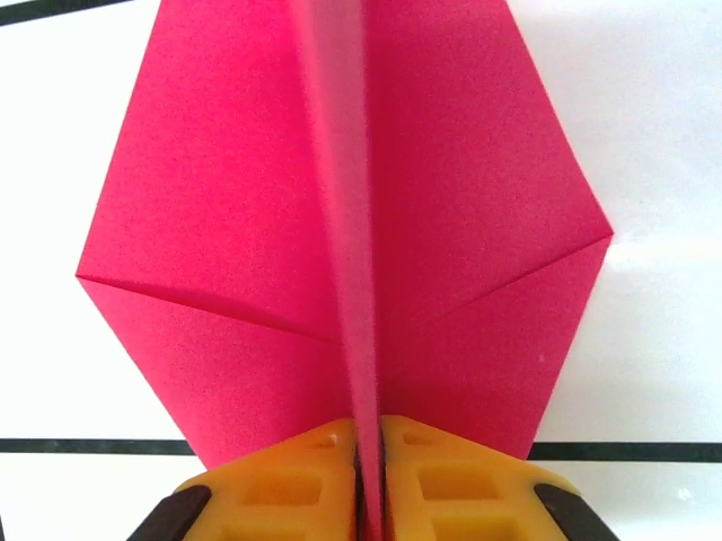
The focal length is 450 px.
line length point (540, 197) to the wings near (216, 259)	6.3 cm
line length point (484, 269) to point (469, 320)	1.0 cm
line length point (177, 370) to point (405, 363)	4.8 cm
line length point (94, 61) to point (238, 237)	5.1 cm
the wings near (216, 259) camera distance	8.8 cm
